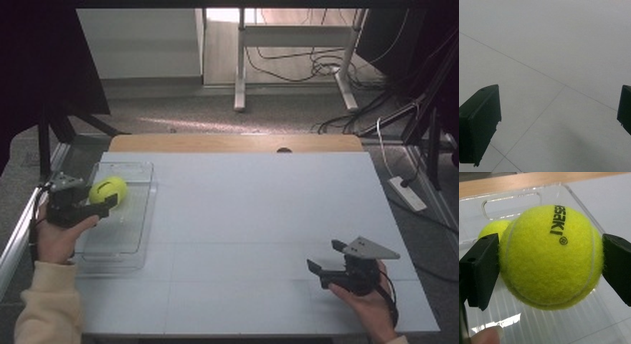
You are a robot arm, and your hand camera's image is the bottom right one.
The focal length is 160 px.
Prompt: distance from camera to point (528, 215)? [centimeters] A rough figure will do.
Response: Looks like 10 cm.

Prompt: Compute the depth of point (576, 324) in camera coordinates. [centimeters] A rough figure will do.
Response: 19 cm.

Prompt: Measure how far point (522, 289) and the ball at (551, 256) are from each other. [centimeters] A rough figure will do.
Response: I'd say 3 cm.

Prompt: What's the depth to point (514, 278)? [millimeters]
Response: Approximately 93 mm.

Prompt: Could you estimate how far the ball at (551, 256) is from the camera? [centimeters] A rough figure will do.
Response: I'd estimate 9 cm.

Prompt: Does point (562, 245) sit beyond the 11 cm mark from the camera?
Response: Nope.

